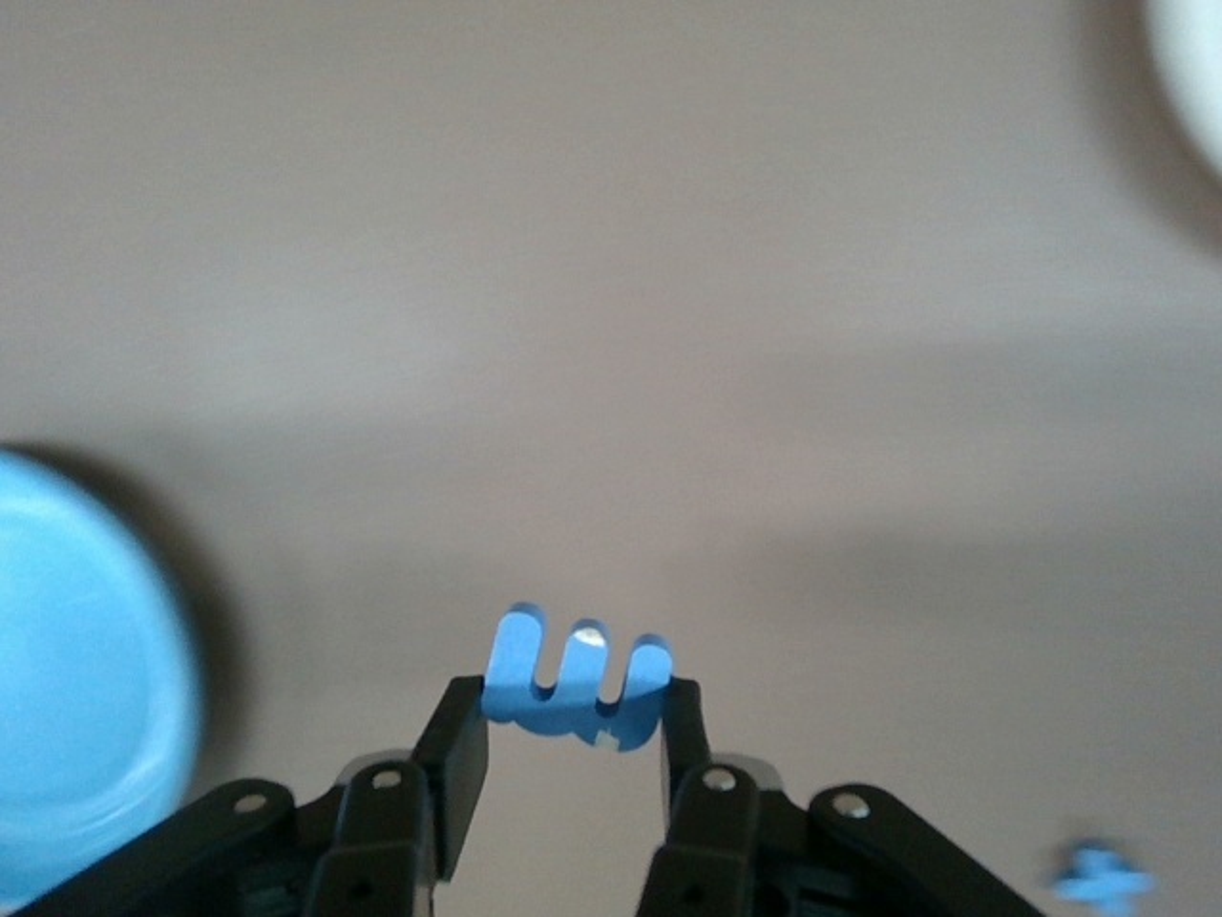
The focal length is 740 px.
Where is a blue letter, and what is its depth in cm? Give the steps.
Position in the image: (573, 675)
Opposite edges: (564, 735), (591, 620)
Span in the image = sqrt((591 - 564)^2 + (735 - 620)^2) = 118 px
True span: about 2.5 cm
Distance from the camera = focal length * true span / span in the image = 740 * 2.5 / 118 = 15.7 cm
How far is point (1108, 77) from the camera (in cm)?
25.5
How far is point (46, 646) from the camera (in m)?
0.319
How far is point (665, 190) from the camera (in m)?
0.274
